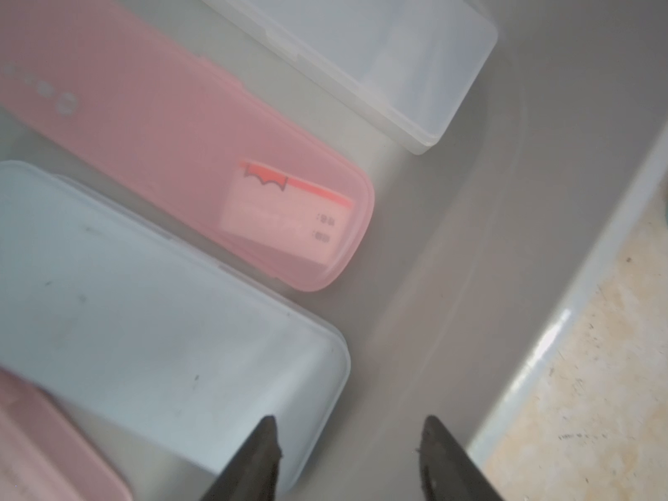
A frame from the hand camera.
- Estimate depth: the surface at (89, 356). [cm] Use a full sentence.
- From where the picture was taken, the surface at (89, 356) is about 14.0 cm away.
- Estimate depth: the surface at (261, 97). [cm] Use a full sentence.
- From where the picture was taken, the surface at (261, 97) is about 15.9 cm away.
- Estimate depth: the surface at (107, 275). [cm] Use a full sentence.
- From where the picture was taken, the surface at (107, 275) is about 14.1 cm away.
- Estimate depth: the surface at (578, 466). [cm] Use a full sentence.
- From where the picture was taken, the surface at (578, 466) is about 17.7 cm away.
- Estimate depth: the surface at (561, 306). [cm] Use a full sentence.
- From where the picture was taken, the surface at (561, 306) is about 9.0 cm away.
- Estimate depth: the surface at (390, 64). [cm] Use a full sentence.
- From where the picture was taken, the surface at (390, 64) is about 15.0 cm away.
